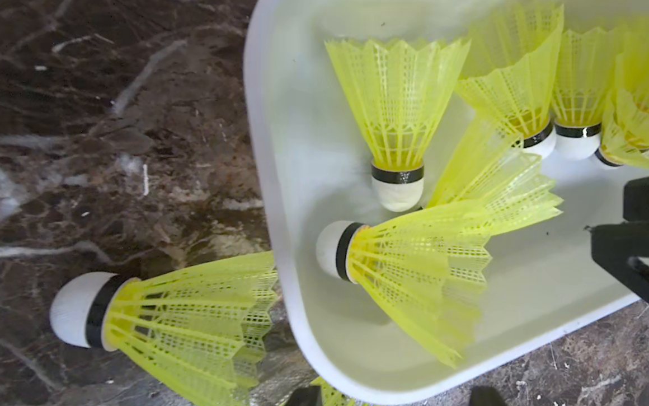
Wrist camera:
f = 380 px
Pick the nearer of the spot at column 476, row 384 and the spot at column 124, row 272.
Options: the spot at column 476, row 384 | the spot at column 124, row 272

the spot at column 124, row 272

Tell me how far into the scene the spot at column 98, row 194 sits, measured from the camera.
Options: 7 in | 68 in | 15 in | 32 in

7 in

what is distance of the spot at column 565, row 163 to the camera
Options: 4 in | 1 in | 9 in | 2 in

9 in

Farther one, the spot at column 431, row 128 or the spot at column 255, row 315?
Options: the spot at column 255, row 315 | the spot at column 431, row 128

the spot at column 431, row 128

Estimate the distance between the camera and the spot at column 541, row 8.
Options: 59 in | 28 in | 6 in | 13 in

6 in

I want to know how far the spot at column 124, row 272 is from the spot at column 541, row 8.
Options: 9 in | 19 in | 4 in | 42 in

9 in

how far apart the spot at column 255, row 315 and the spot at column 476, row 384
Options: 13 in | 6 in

6 in

